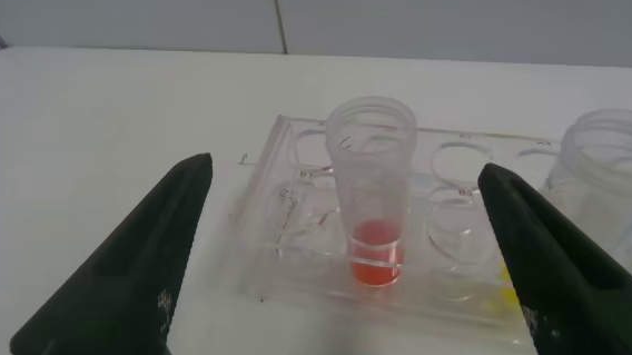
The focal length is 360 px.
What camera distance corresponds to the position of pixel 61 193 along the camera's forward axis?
0.935 feet

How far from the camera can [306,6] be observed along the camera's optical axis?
1.113 feet

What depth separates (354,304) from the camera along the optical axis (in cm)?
20.6

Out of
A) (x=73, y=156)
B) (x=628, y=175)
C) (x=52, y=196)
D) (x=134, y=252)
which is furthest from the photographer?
(x=73, y=156)

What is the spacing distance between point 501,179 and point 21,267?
0.30m

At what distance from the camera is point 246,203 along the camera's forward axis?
26.2 centimetres

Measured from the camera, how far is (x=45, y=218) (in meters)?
0.27

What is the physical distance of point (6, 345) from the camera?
208 millimetres

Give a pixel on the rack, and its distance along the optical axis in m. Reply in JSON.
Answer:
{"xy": [294, 223], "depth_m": 0.245}

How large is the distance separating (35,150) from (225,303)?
0.25m

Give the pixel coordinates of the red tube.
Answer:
[372, 194]

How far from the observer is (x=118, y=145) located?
1.042ft

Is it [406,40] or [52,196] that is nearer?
[52,196]

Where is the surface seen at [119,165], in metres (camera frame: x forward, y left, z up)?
(0.300, 0.164, 0.010)

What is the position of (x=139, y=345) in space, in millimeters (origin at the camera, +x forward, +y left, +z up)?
(72, 36, -34)

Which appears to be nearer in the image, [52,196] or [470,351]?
[470,351]

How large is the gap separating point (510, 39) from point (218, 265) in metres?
0.31

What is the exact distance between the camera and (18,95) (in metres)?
0.39

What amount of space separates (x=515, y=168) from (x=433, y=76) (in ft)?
0.40
